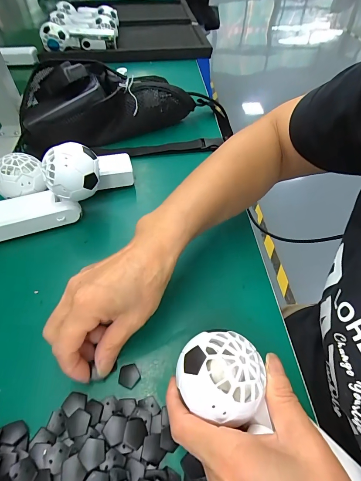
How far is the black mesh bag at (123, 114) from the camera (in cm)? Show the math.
Opposite edges: (19, 108), (224, 108)
Actual span ≈ 32.8 cm
Span in pixels = 224 - 19 = 205 px
Focal length ≈ 280 px
Depth = focal length · actual span / span in pixels = 280 · 32.8 / 205 = 44.8 cm
